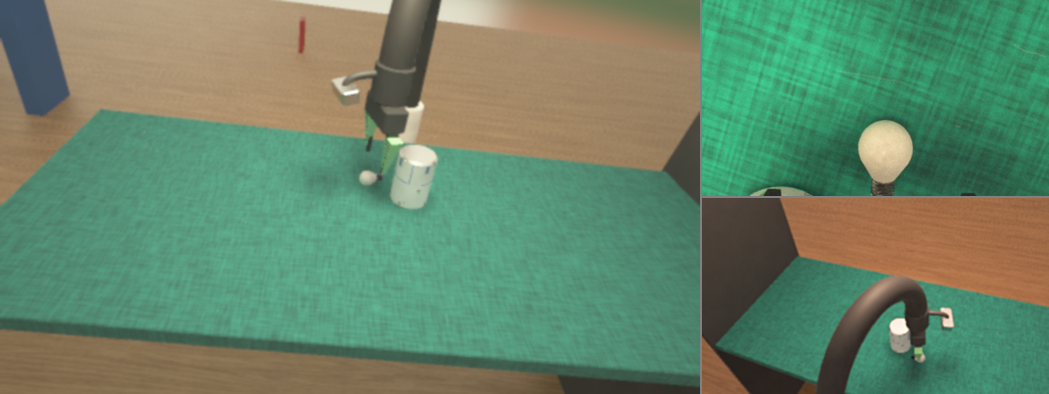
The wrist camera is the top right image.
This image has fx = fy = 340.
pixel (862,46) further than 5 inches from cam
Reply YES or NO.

YES

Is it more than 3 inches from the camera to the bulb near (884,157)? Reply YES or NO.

YES

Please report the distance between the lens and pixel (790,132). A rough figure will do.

8 inches

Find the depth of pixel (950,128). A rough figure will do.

8 inches

